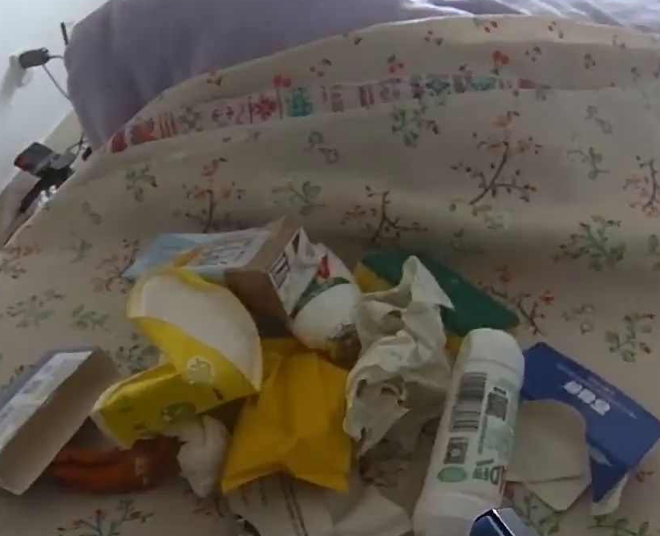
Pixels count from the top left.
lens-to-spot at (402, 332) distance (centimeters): 24.0
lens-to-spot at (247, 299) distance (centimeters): 27.9
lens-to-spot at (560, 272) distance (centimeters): 31.8
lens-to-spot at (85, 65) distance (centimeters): 39.8
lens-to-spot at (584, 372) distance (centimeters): 24.3
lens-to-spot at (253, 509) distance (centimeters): 20.4
